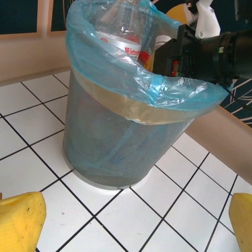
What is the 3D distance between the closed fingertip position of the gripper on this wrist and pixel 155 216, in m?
0.362

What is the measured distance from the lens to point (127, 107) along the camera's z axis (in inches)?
9.43

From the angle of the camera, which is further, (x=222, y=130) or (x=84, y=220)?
(x=222, y=130)

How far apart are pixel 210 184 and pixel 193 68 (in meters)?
0.369

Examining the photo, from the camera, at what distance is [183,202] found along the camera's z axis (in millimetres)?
464

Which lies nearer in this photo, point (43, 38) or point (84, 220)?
point (84, 220)

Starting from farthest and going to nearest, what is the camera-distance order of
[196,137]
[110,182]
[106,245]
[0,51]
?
[196,137], [0,51], [110,182], [106,245]

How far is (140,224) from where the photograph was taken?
0.397m

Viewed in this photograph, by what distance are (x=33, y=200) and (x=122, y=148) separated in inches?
9.66

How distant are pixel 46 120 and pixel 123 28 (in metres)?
0.277

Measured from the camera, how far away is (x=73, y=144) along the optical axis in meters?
0.393

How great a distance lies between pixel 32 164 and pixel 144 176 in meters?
0.230

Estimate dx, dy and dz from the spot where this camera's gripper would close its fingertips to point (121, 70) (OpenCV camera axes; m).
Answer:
(-0.010, -0.095, 0.135)

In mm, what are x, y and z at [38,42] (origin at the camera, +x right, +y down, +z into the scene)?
(-241, -233, 585)

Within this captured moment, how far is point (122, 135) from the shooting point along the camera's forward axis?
311 mm

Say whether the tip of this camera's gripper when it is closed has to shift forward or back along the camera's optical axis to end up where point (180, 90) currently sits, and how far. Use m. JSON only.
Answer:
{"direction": "forward", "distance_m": 0.130}

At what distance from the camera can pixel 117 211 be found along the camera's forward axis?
40.2 cm

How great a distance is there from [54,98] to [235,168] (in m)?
0.591

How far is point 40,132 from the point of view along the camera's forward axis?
1.559ft

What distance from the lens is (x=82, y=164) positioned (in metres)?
0.402

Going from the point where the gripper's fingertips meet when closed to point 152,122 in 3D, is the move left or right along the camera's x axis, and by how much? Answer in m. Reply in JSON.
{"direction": "right", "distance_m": 0.026}

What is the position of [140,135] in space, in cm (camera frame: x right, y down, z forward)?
(2.1, 1.4, 30.4)

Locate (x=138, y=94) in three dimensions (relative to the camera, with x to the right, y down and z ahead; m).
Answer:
(0.014, -0.034, 0.223)

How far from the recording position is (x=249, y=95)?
0.560m

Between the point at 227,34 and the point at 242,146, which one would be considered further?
the point at 242,146

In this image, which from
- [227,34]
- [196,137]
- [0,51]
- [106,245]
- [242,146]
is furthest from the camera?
[196,137]
